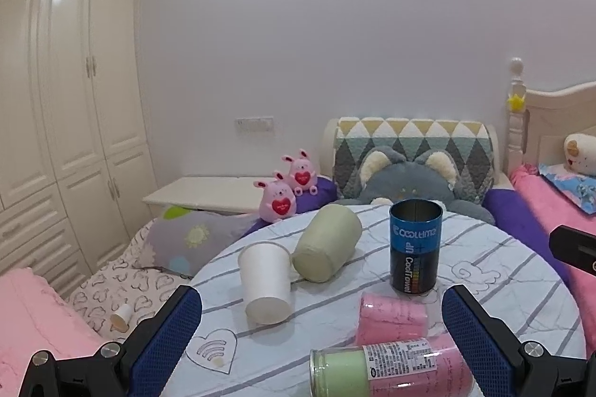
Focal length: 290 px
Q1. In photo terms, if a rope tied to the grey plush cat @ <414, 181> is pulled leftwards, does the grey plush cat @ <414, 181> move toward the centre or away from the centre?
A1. Toward the centre.

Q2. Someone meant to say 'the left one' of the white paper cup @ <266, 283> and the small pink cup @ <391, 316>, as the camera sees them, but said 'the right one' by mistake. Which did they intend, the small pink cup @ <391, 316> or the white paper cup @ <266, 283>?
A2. The white paper cup.

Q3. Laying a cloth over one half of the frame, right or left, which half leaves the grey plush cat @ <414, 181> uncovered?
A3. Left.

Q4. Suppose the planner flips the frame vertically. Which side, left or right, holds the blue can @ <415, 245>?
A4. Right.

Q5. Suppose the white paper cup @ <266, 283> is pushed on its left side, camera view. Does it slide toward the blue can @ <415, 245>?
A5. Yes.

